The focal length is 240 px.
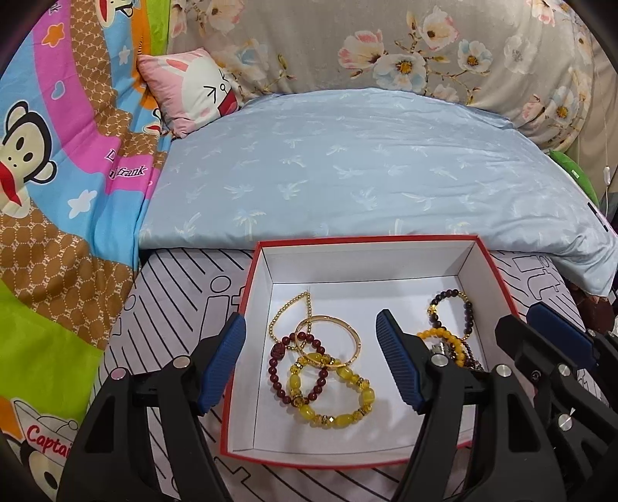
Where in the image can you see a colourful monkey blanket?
(57,173)

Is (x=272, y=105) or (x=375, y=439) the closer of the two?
(x=375, y=439)

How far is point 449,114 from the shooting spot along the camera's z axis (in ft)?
2.098

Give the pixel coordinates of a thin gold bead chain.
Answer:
[285, 307]

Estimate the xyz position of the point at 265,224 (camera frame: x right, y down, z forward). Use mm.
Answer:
(-52, -31, 281)

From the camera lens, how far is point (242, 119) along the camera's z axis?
647mm

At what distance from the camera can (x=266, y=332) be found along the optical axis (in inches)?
8.67

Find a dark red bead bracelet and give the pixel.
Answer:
(275, 367)

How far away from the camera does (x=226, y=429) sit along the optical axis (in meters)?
0.109

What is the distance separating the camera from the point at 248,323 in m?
0.179

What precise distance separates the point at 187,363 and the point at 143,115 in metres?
0.740

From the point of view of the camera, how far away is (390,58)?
0.651m

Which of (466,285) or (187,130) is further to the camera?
(187,130)

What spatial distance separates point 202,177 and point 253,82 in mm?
679

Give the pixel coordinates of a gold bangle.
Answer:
[353, 335]

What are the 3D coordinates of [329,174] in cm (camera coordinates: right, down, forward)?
(3.2, -11.8, 35.5)

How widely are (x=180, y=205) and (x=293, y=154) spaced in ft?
0.725

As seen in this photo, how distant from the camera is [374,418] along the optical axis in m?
0.155

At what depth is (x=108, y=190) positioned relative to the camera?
315 millimetres

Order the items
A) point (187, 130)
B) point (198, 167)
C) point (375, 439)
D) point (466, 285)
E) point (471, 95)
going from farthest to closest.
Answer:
point (471, 95), point (187, 130), point (198, 167), point (466, 285), point (375, 439)

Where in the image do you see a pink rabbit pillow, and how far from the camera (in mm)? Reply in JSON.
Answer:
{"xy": [189, 84], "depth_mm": 548}

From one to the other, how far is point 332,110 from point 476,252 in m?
0.624

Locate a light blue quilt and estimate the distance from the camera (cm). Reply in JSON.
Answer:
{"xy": [347, 161], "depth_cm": 38.2}
